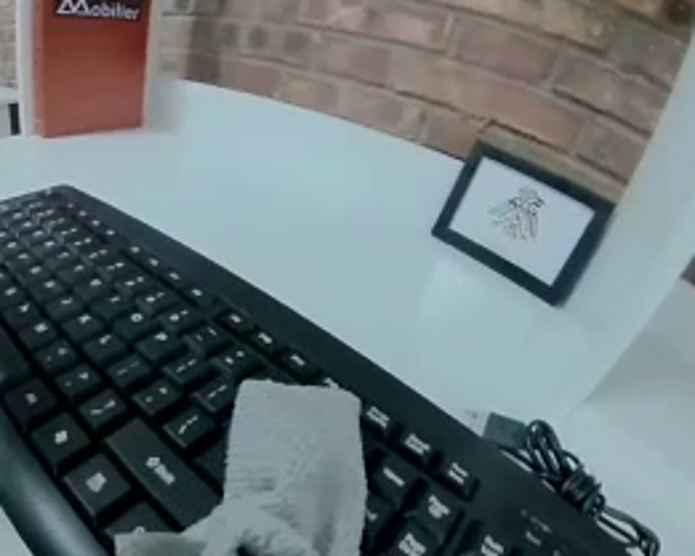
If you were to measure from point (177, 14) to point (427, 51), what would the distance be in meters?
0.471

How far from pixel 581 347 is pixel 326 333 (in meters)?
0.257

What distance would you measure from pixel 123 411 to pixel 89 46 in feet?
1.903

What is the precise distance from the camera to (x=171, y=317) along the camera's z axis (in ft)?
0.588

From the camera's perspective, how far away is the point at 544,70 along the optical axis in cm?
45.7

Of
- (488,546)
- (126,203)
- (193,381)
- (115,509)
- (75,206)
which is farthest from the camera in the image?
(126,203)

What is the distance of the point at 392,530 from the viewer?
0.399ft

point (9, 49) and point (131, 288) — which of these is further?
point (9, 49)

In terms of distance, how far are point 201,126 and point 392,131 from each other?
29.0 centimetres

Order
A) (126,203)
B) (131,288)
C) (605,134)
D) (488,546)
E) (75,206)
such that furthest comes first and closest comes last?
(605,134) > (126,203) > (75,206) > (131,288) > (488,546)

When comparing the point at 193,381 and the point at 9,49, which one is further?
the point at 9,49

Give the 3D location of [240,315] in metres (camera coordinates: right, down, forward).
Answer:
(-0.053, 0.018, 0.197)

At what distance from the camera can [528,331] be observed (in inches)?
13.01

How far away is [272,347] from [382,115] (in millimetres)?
466

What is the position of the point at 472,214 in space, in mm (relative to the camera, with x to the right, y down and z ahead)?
(134, -70, 444)

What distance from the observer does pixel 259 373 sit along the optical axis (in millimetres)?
164

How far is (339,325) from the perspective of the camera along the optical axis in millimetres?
251

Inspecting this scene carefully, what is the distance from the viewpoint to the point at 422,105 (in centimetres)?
53.6

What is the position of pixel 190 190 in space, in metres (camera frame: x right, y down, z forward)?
(-0.154, -0.093, 0.390)

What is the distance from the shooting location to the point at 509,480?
155 millimetres

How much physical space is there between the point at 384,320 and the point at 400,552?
17.0 centimetres

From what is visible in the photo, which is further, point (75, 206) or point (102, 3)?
point (102, 3)

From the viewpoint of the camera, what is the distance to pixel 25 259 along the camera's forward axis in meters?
0.188
